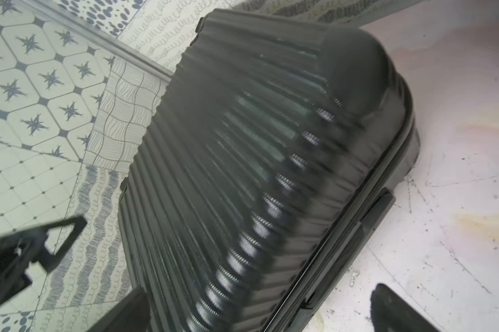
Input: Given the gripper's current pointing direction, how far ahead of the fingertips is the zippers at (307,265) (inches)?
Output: 4.1 in.
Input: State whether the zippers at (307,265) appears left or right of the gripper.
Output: Right.
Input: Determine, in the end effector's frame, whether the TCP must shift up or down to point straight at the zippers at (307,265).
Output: Down.
